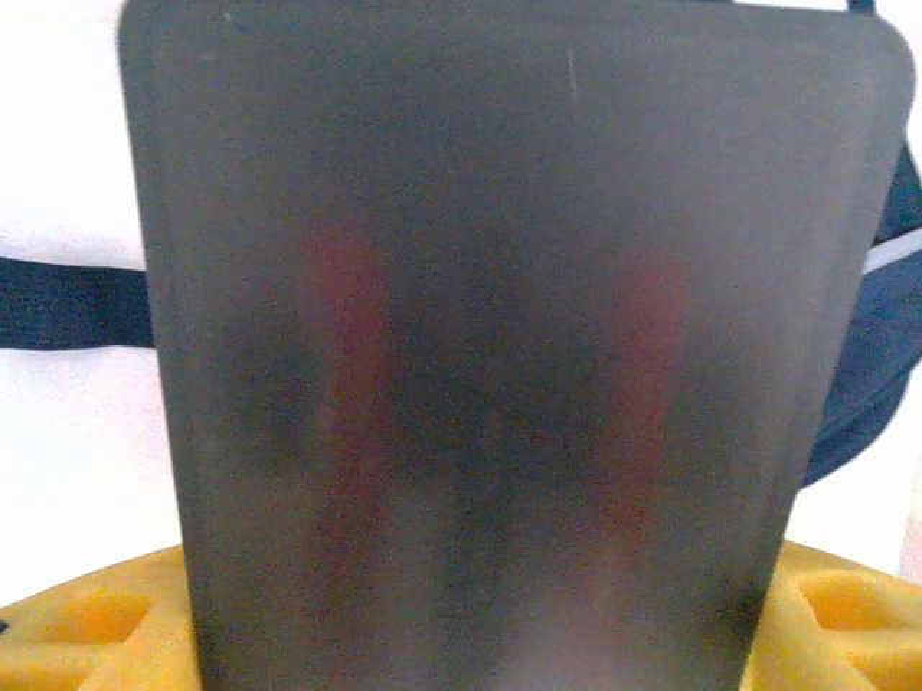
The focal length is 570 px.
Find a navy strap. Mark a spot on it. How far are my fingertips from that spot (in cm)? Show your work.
Where the fingertips would meet: pixel (471, 555), depth ≈ 9.4 cm
Navy strap: pixel (59, 308), depth ≈ 15.9 cm
Forward = object depth − fingertip depth = 15.9 − 9.4 = 6.5 cm
Right of the fingertips ≈ -11.6 cm
Down from the fingertips ≈ -4.5 cm
Straight-line distance = √(forward² + right² + down²) = √(6.5² + (-11.6)² + (-4.5)²) = 14.0 cm
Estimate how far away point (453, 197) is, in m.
0.05
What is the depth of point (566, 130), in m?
0.05
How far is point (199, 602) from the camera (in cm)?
6.2
